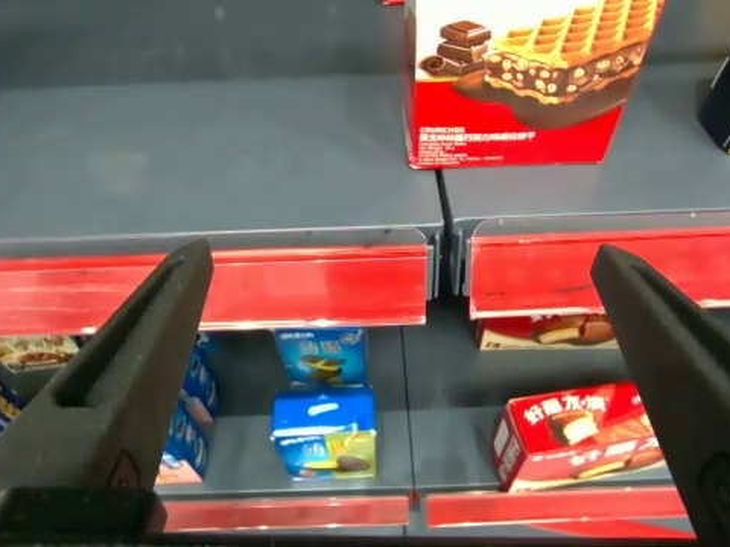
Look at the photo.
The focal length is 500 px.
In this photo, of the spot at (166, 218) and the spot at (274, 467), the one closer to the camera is the spot at (166, 218).
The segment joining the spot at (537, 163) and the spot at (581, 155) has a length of two centimetres.
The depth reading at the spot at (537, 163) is twenty-three centimetres.
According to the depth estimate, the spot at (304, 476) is fifty centimetres from the camera.
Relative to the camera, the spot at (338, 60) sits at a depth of twenty-nine centimetres.
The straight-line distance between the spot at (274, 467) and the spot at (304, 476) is four centimetres.
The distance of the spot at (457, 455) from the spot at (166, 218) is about forty-two centimetres.
